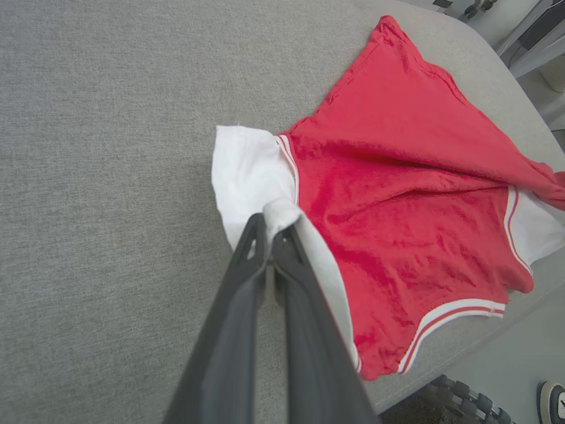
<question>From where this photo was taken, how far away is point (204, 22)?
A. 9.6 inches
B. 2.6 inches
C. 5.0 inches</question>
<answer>A</answer>
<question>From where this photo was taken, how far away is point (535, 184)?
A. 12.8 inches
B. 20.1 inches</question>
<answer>A</answer>
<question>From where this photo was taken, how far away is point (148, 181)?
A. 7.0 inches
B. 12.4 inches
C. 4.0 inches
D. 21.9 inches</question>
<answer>A</answer>
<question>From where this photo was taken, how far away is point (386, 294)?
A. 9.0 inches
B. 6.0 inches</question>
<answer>A</answer>
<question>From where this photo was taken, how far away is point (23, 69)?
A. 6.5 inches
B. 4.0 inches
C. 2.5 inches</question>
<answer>A</answer>
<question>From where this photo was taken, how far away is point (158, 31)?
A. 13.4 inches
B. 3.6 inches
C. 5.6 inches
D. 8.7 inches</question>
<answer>D</answer>
